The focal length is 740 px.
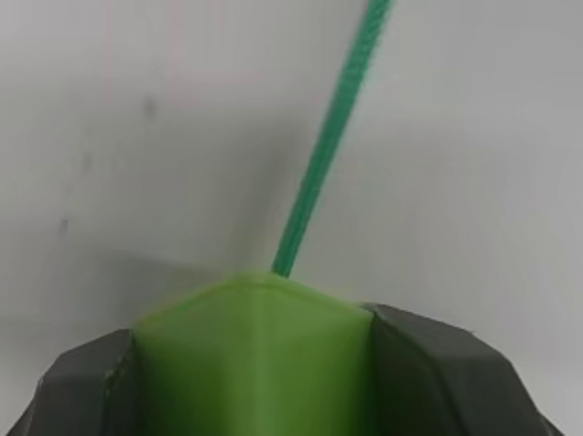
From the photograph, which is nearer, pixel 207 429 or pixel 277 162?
pixel 207 429

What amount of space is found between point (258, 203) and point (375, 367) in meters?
0.030

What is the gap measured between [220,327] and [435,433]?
0.025 m

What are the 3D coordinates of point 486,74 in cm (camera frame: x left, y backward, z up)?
(-2.5, -10.2, 1.8)

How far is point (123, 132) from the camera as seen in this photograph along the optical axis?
108mm

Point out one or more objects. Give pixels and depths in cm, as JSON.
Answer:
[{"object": "light green block", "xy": [256, 410], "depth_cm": 8.0}]

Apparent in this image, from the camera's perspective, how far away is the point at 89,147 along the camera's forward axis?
4.26 inches

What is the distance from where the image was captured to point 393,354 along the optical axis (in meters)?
0.085

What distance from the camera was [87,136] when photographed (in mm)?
108

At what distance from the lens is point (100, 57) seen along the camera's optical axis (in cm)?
10.6

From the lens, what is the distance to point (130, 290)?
110mm

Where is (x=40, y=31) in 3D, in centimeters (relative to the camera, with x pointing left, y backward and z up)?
(3.6, -10.7, 2.7)

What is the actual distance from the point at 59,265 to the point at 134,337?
25 millimetres

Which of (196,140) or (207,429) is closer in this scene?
(207,429)

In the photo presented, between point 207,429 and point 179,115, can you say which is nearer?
point 207,429

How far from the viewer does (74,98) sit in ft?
0.353

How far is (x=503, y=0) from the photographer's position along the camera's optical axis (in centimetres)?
10.0

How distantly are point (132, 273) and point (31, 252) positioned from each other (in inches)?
0.64
